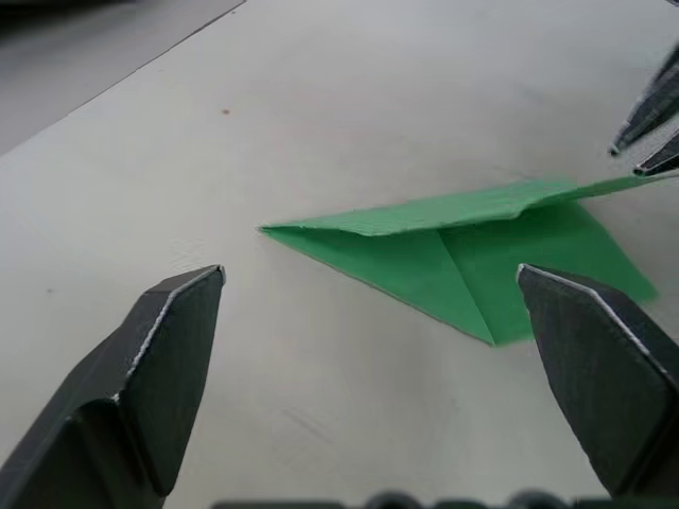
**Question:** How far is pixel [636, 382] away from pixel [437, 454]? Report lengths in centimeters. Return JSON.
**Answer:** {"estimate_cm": 8.8}

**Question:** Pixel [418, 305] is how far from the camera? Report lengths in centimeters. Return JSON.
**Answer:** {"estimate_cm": 16.7}

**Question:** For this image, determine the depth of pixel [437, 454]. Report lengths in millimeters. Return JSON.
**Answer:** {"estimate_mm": 135}

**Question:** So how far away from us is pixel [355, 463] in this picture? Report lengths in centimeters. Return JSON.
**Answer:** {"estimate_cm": 13.2}

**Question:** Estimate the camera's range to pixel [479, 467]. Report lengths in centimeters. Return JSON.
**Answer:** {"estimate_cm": 13.3}

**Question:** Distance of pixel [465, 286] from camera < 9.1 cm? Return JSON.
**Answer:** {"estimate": false}

